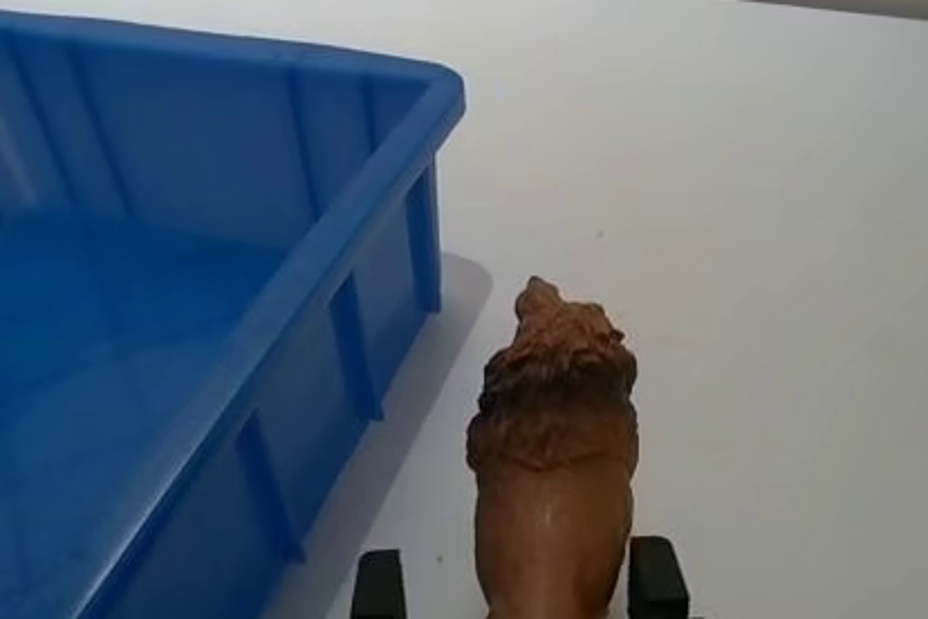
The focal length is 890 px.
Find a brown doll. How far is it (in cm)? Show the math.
Pixel: (545, 483)
Edge pixels: (475, 517), (630, 519)
Size in the image = √((630 − 475)² + (519 − 517)²) = 155 px
True size ≈ 3.1 cm
Depth = focal length × true size ÷ size in the image = 890 × 3.1 ÷ 155 = 17.8 cm
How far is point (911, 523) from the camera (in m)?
0.225
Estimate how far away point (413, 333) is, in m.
0.270
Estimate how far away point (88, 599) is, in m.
0.130
